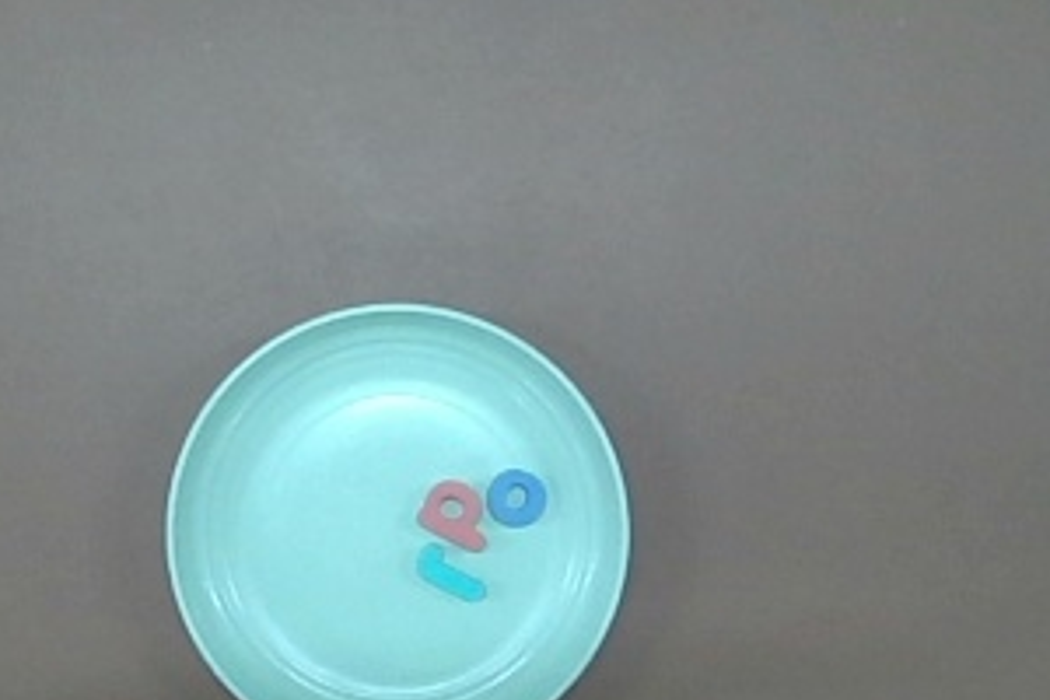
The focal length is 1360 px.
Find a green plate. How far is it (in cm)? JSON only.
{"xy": [393, 635], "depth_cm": 60.5}
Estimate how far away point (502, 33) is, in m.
0.586
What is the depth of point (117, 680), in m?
0.612
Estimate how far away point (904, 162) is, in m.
0.592
